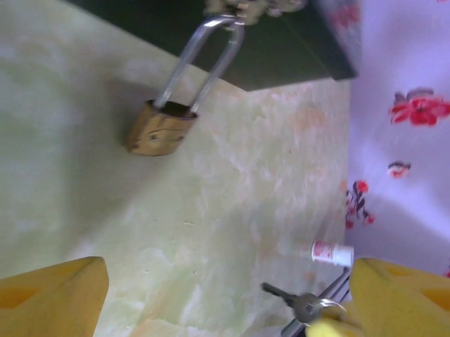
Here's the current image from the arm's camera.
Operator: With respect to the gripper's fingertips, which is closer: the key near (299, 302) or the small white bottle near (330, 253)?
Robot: The key
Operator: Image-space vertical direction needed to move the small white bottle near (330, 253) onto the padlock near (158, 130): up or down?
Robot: Up
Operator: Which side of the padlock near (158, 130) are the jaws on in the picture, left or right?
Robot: Right
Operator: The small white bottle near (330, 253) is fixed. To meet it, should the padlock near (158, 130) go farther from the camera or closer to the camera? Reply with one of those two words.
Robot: Farther
